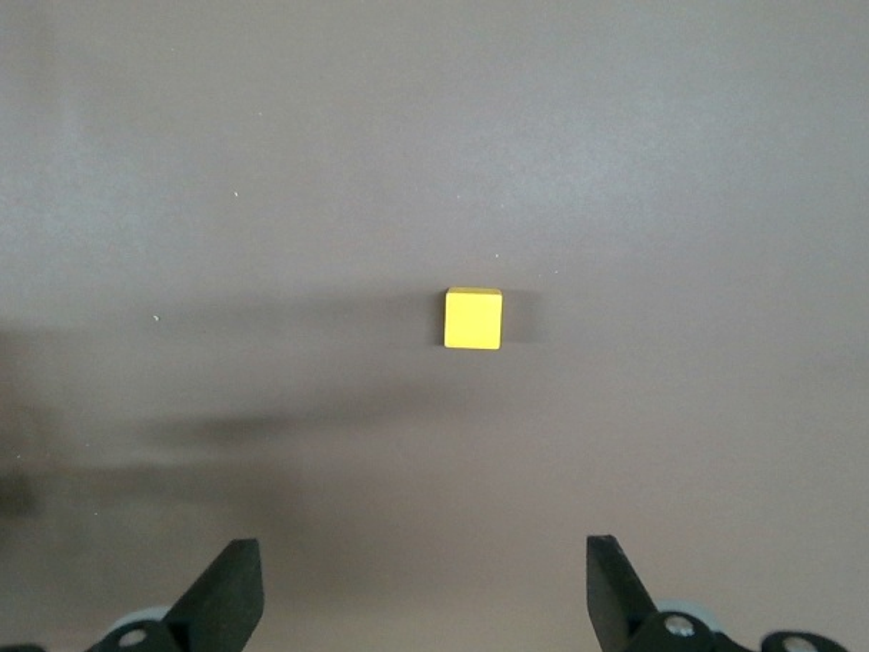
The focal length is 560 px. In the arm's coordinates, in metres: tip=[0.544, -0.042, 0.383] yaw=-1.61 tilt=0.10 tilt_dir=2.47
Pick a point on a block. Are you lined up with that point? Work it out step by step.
Block: at (472, 308)
Going straight down, the gripper lands at: (467, 337)
Error right in the picture ~ 0.004 m
Error up in the picture ~ 0.026 m
Picture right, in the arm's axes = (cos(yaw), sin(yaw)) = (cos(-1.61), sin(-1.61)) = (-0.039, -0.999)
Picture up, in the arm's axes = (-sin(yaw), cos(yaw)) = (0.999, -0.039)
Move = error right * picture right + error up * picture up = 0.004 * (-0.039, -0.999) + 0.026 * (0.999, -0.039) = (0.026, -0.005) m
New position = tip + move = (0.544, -0.042) + (0.026, -0.005) = (0.570, -0.047) m
Length of the move = sqrt(0.026**2 + (-0.005)**2) = 0.026 m
Lined up (within 0.02 m)? 0.026 >= 0.02, so no
